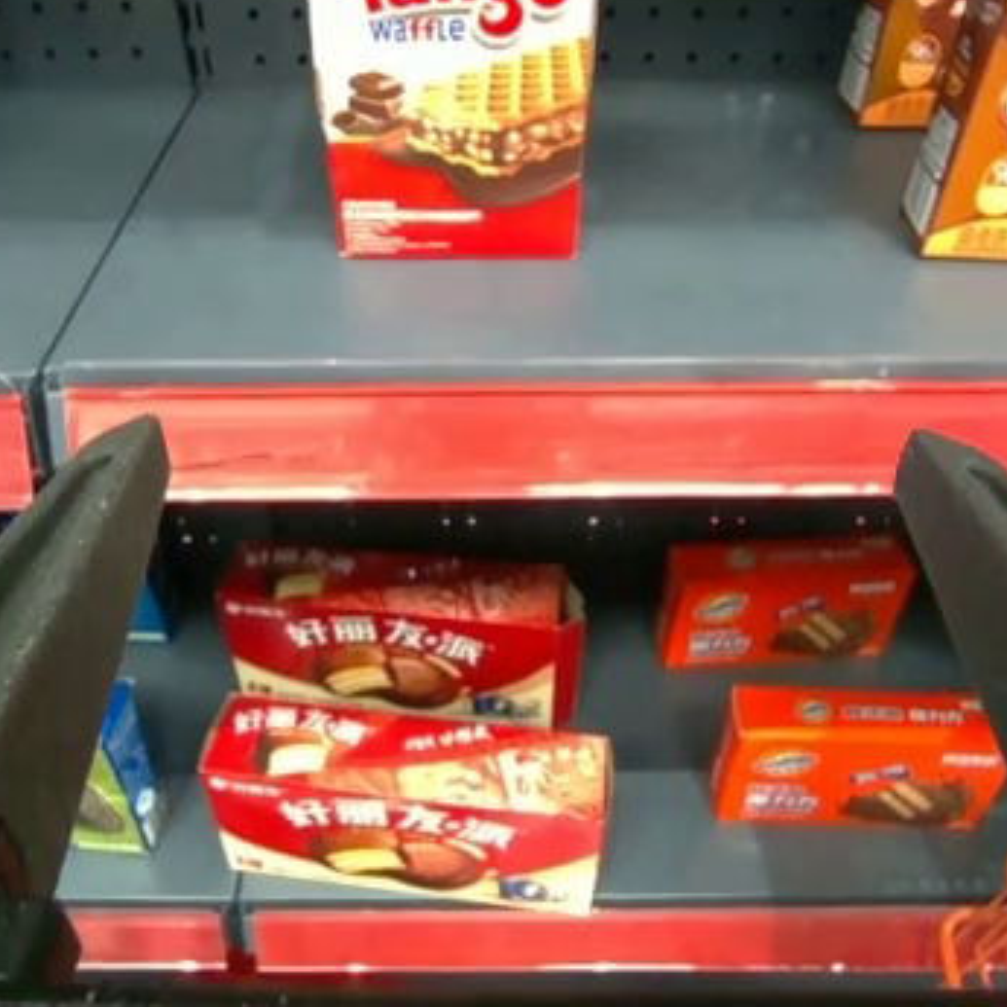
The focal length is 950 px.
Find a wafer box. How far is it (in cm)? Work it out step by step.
Position in the image: (453, 33)
Opposite edges: (319, 106), (588, 106)
Apparent size = 588 - 319 = 269 px
Real size: about 10.9 cm
Depth = focal length * real size / apparent size = 950 * 10.9 / 269 = 38.5 cm
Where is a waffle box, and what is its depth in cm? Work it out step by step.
Position in the image: (380, 801)
Opposite edges: (204, 778), (606, 828)
Apparent size = sqrt((606 - 204)^2 + (828 - 778)^2) = 405 px
Real size: about 24.1 cm
Depth = focal length * real size / apparent size = 950 * 24.1 / 405 = 56.5 cm
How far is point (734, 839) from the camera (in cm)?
64.8
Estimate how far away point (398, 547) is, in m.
0.724
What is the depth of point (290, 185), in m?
0.480
